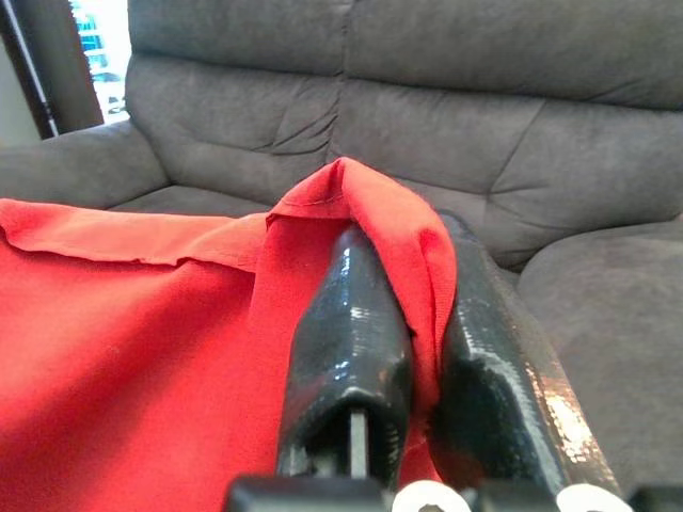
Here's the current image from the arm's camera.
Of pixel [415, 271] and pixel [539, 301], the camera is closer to pixel [415, 271].
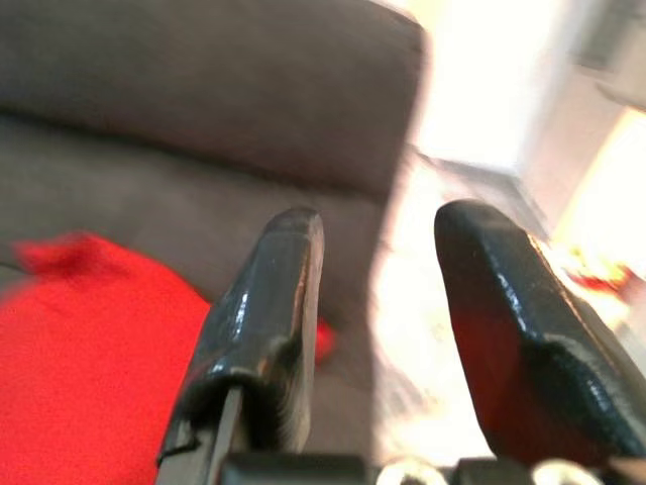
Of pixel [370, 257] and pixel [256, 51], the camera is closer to pixel [256, 51].
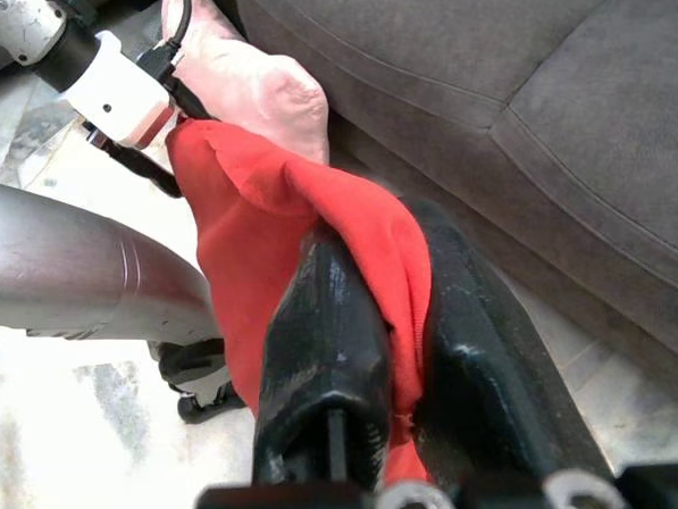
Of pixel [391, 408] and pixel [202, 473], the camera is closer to pixel [391, 408].
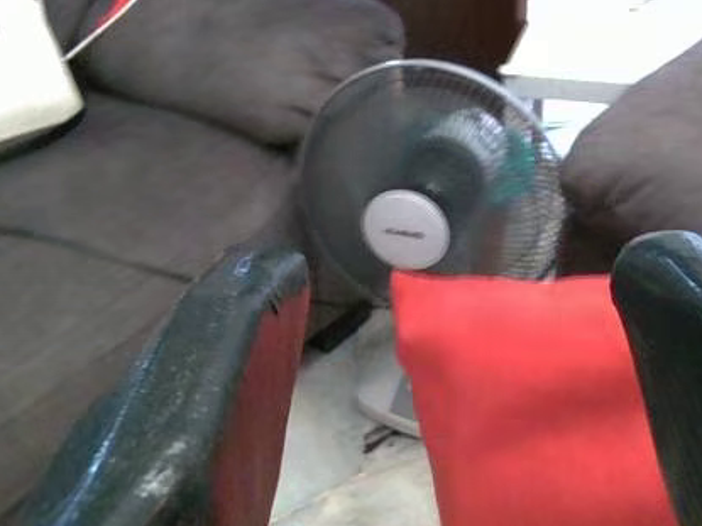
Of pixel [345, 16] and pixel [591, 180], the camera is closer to pixel [591, 180].
